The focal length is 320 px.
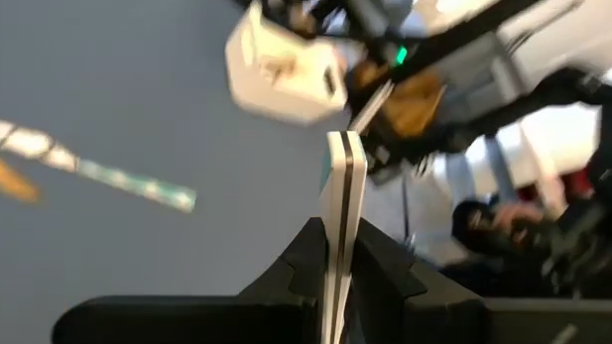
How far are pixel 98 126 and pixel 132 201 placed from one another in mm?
87

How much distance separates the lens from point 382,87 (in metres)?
0.69

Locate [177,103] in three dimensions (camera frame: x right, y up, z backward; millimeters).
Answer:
(-167, 89, -414)

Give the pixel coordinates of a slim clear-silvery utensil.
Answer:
[343, 181]

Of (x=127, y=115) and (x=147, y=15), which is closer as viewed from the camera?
(x=127, y=115)

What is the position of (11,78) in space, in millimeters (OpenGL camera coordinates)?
(-270, 86, -292)

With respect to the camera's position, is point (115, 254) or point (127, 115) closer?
point (115, 254)

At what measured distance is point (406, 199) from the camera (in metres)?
2.70

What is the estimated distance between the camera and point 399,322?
6.0 cm

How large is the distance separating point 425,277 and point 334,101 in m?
0.51

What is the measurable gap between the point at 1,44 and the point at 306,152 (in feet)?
1.35

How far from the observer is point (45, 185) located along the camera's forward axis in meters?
0.28

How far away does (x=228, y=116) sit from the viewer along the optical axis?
0.47 m

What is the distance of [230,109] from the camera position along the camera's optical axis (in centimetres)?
48.0

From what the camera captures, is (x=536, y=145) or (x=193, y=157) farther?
(x=536, y=145)

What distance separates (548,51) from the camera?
2.79 metres

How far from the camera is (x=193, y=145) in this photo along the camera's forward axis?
0.41 meters

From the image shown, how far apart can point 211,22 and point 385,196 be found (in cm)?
211.6
